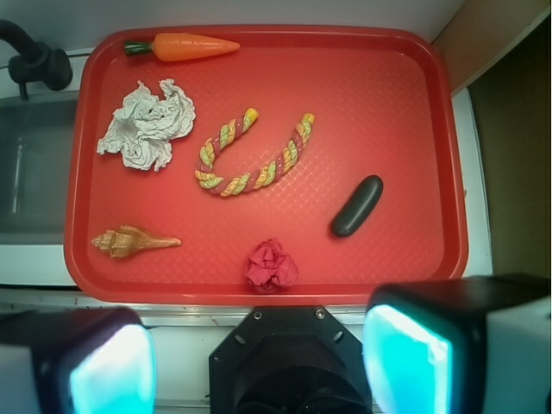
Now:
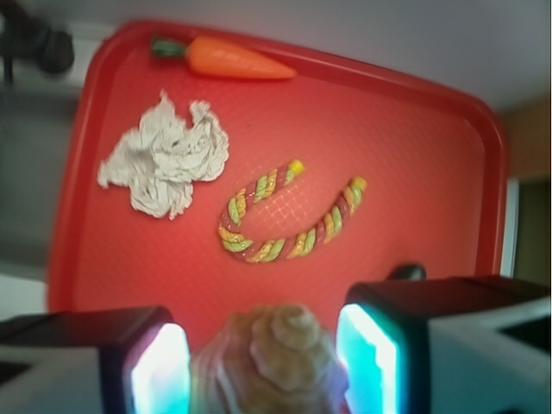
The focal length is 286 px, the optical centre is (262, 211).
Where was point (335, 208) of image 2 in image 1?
[290, 141]
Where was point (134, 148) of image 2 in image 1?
[119, 119]
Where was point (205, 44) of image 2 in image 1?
[163, 38]
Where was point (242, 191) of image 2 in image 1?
[209, 139]
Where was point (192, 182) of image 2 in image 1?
[169, 140]
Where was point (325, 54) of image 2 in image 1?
[260, 26]
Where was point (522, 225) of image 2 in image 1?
[481, 133]
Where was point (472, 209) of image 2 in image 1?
[422, 124]
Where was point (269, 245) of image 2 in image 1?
[237, 178]
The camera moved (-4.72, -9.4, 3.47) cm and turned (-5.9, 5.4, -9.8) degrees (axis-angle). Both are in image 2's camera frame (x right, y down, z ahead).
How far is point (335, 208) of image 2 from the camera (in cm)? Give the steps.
In image 1: (290, 141)
Lens distortion: small
Corrected for the turn = (290, 141) rotated by (5.9, -5.4, 9.8) degrees = (278, 113)
Parallax in y = 113 - 208 = -95 px
Pixels from centre = 113 - 211 = -98 px
Depth = (focal length · move down - pixels from centre · move ahead) / parallax = (286 · (-9.4) - (-98) · 3.47) / (-95) = (-2688.4 - (-340.06)) / (-95) = -2348.34 / (-95) = 24.7 cm
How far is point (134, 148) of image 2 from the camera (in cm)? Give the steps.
In image 1: (119, 119)
Lens distortion: small
Corrected for the turn = (119, 119) rotated by (5.9, -5.4, 9.8) degrees = (99, 51)
Parallax in y = 51 - 148 = -97 px
Pixels from centre = 51 - 211 = -160 px
Depth = (focal length · move down - pixels from centre · move ahead) / parallax = (286 · (-9.4) - (-160) · 3.47) / (-97) = (-2688.4 - (-555.2)) / (-97) = -2133.2 / (-97) = 22.0 cm
